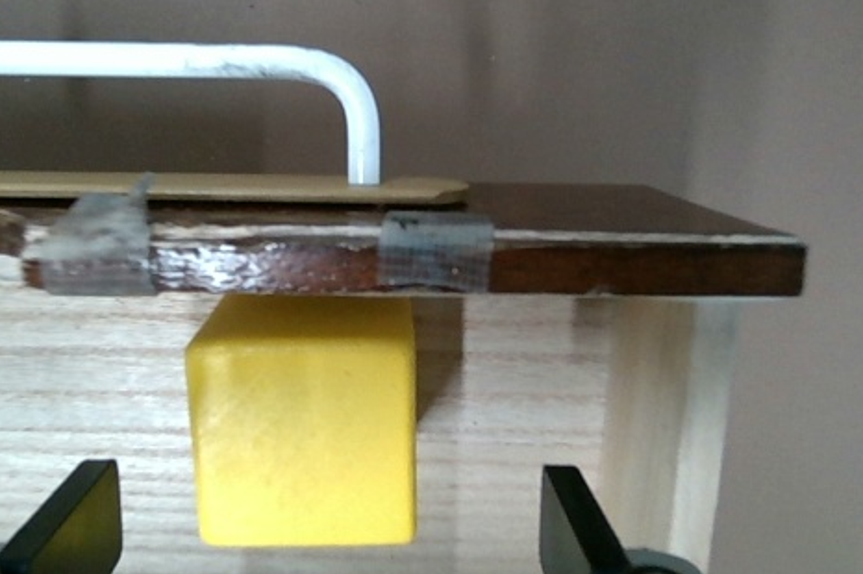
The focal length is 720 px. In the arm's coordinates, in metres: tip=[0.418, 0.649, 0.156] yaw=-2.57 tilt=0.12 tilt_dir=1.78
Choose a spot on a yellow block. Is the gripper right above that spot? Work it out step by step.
Yellow block: pixel (302, 384)
Spot straight below the gripper: (337, 478)
Error right in the image ≈ -0.007 m
Error up in the image ≈ 0.024 m
Image right, in the arm's axes = (cos(yaw), sin(yaw)) = (cos(-2.57), sin(-2.57)) = (-0.841, -0.541)
Image up, in the arm's axes = (-sin(yaw), cos(yaw)) = (0.541, -0.841)
Move = error right · image right + error up · image up = -0.007 · (-0.841, -0.541) + 0.024 · (0.541, -0.841) = (0.019, -0.016) m
Goal = tip + move = (0.418, 0.649) + (0.019, -0.016) = (0.437, 0.633) m
Length of the move = √(0.019² + (-0.016)²) = 0.025 m
Lined up (within 0.02 m)? 0.025 ≥ 0.02, so no
